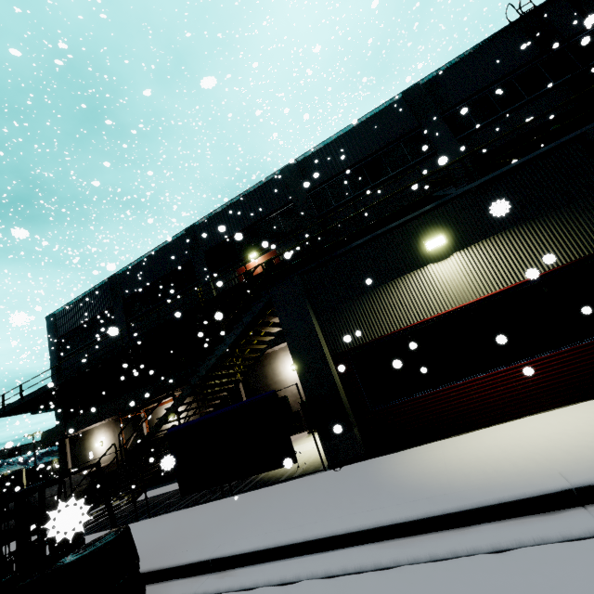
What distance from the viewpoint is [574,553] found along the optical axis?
8.81 ft

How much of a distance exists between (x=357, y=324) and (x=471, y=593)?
17.8 feet

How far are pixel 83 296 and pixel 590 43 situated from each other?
115ft

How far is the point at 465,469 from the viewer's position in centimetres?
446

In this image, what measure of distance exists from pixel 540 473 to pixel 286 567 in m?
3.46

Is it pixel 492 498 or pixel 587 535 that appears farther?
pixel 492 498

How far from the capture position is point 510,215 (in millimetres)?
6789

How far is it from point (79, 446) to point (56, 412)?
12.0 feet

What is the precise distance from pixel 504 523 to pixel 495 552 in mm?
373

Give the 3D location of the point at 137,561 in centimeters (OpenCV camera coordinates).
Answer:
(-238, 395, 445)

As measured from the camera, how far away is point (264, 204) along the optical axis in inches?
753

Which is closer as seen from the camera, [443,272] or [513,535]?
[513,535]

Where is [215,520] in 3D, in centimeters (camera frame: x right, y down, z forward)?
(-173, 476, 633)

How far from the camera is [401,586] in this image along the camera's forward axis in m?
3.05

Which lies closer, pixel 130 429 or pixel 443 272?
pixel 443 272

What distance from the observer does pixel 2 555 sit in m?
4.82

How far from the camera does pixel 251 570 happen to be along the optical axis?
13.9 feet

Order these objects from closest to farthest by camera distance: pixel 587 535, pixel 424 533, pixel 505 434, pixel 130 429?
pixel 587 535, pixel 424 533, pixel 505 434, pixel 130 429

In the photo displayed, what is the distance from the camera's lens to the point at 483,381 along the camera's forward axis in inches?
256

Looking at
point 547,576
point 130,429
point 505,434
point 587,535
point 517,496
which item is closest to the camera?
point 547,576

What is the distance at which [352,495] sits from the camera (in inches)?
198

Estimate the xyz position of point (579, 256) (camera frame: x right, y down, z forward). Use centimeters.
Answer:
(590, -84, 620)

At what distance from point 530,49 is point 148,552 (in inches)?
944
